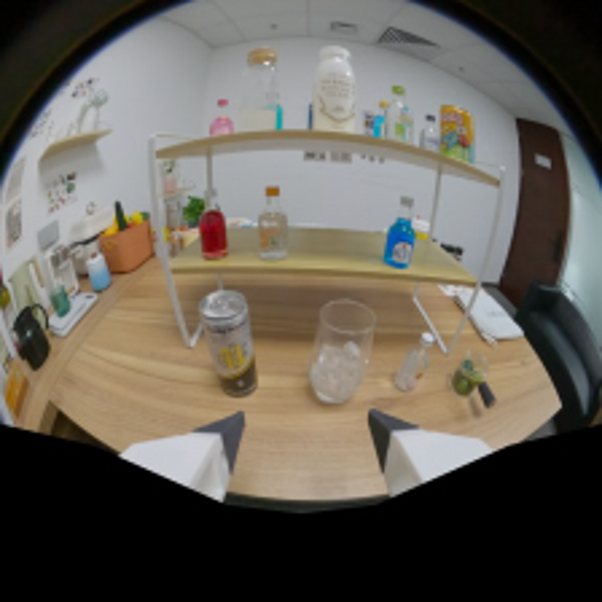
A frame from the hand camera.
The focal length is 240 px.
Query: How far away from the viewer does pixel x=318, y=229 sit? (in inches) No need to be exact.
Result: 18 in
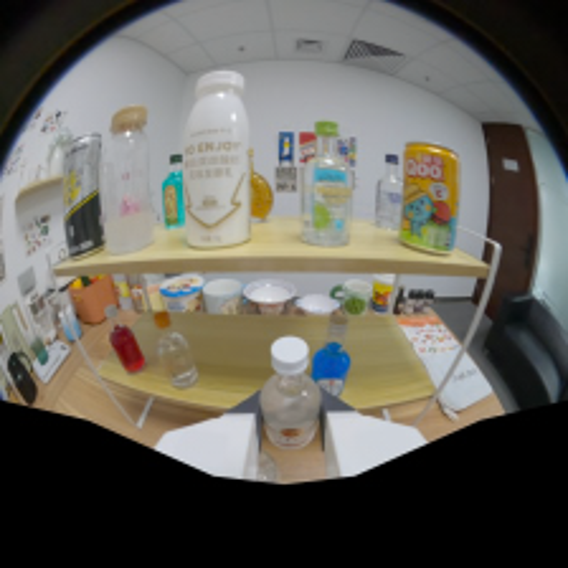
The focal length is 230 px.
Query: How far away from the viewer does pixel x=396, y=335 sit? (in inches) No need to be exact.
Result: 13 in
